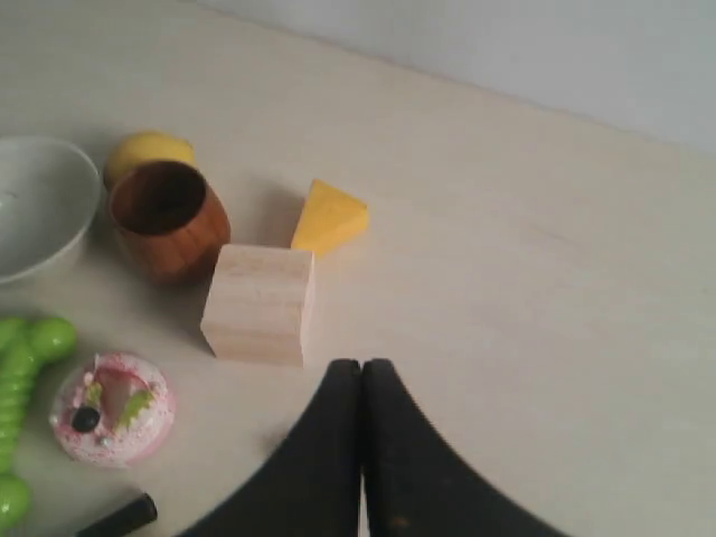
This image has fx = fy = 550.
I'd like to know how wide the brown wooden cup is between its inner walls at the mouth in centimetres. 6.0
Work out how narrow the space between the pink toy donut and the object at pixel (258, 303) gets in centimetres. 3.2
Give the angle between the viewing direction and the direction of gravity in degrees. 30
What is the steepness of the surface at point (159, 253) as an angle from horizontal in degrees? 83
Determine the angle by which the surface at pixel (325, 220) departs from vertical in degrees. 88
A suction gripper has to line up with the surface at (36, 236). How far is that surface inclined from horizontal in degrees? 2
